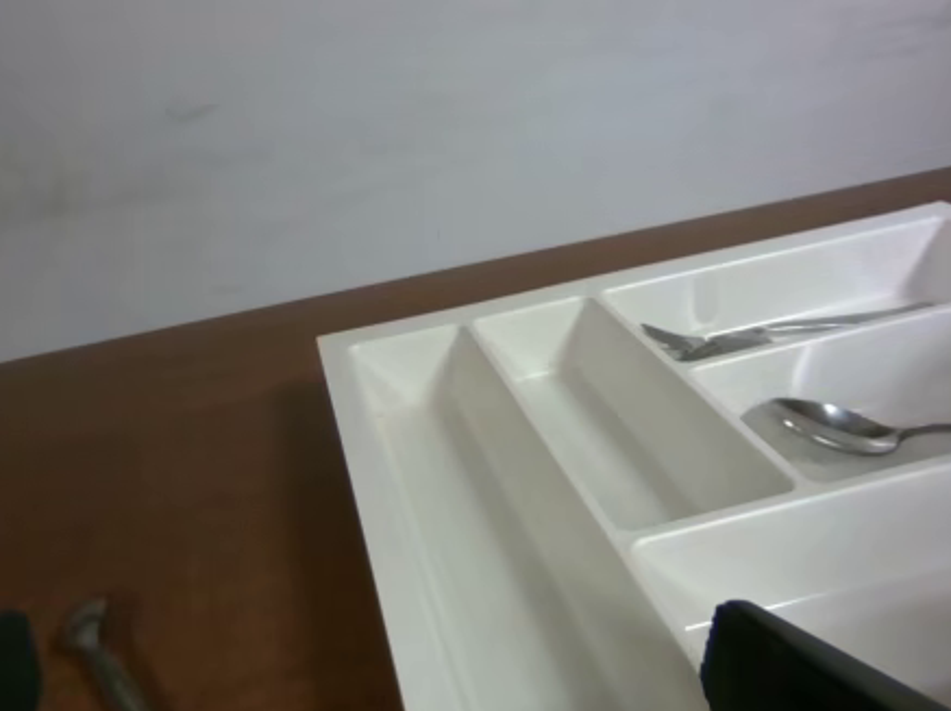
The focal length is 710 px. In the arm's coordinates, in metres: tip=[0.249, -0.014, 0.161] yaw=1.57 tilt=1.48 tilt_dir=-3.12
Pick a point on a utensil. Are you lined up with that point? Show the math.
Utensil: at (821, 422)
Where the gripper would land, going straight down: below the image
Gap right in the image ~ 0.209 m
Gap up in the image ~ 0.240 m
Image right, in the arm's axes = (cos(yaw), sin(yaw)) = (cos(1.57), sin(1.57)) = (0.001, 1.000)
Image up, in the arm's axes = (-sin(yaw), cos(yaw)) = (-1.000, 0.001)
Move = gap right * image right + gap up * image up = 0.209 * (0.001, 1.000) + 0.240 * (-1.000, 0.001) = (-0.240, 0.209) m
New position = tip + move = (0.249, -0.014) + (-0.240, 0.209) = (0.009, 0.195) m
Length of the move = sqrt((-0.240)**2 + 0.209**2) = 0.318 m
Lined up (within 0.02 m)? 0.318 >= 0.02, so no
